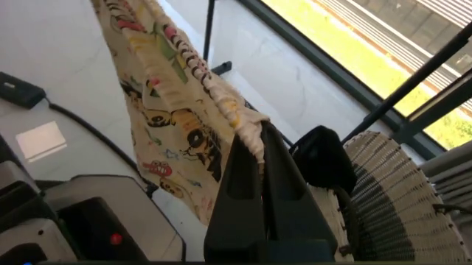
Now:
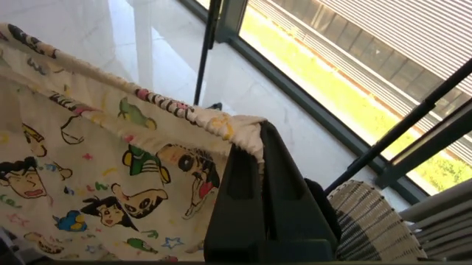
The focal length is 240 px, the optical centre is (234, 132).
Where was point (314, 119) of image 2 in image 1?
[328, 76]
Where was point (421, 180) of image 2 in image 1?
[439, 136]
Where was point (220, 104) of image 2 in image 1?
[229, 63]
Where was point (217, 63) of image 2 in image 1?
[226, 20]
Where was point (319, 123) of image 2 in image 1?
[334, 79]
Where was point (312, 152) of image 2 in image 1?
[326, 109]
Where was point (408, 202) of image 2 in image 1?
[424, 158]
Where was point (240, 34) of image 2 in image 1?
out of view
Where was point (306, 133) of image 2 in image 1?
[320, 90]
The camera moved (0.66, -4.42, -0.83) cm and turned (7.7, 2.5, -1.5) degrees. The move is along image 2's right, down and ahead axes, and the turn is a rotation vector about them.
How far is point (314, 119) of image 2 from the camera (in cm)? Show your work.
Match in image 1: (328, 76)
Lens distortion: small
Without the rotation = (328, 76) rotated by (-7.7, -2.5, 1.5) degrees = (315, 112)
Disparity in y = 112 - 119 = -7 px, too small to triangulate
Estimated depth ≈ 139.0 cm
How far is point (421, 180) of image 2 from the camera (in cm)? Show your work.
Match in image 1: (439, 136)
Lens distortion: small
Without the rotation = (439, 136) rotated by (-7.7, -2.5, 1.5) degrees = (423, 173)
Disparity in y = 173 - 180 = -7 px, too small to triangulate
Estimated depth ≈ 125.5 cm
